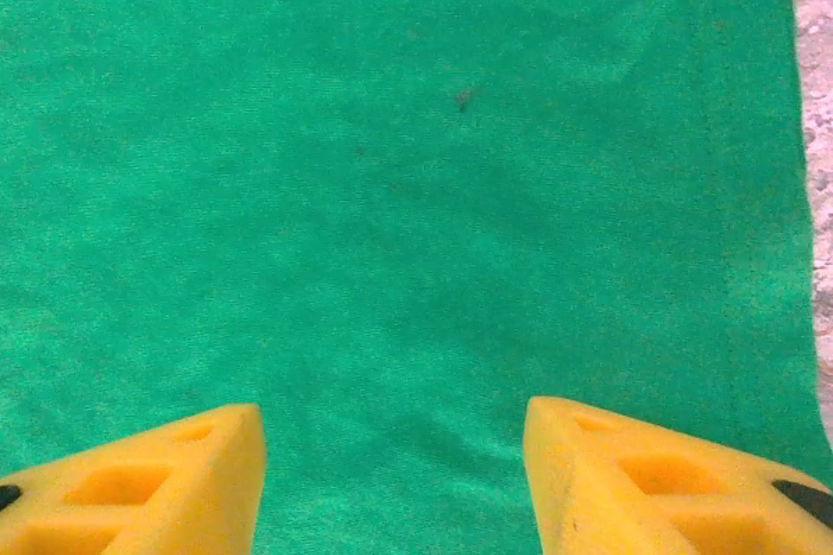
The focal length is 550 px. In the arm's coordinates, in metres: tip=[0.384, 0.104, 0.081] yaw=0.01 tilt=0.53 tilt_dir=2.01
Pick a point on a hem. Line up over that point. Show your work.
Hem: at (763, 165)
Going straight down, the gripper lands at: (445, 354)
Offset right in the image: about 0.081 m
Offset up in the image: about 0.049 m
Image right, in the arm's axes = (cos(yaw), sin(yaw)) = (cos(0.01), sin(0.01)) = (1.000, 0.010)
Image up, in the arm's axes = (-sin(yaw), cos(yaw)) = (-0.010, 1.000)
Move = offset right * image right + offset up * image up = 0.081 * (1.000, 0.010) + 0.049 * (-0.010, 1.000) = (0.081, 0.050) m
New position = tip + move = (0.384, 0.104) + (0.081, 0.050) = (0.465, 0.154) m
Length of the move = sqrt(0.081^2 + 0.050^2) = 0.095 m
Lined up before moving (within 0.02 m)? 0.095 >= 0.02, so no
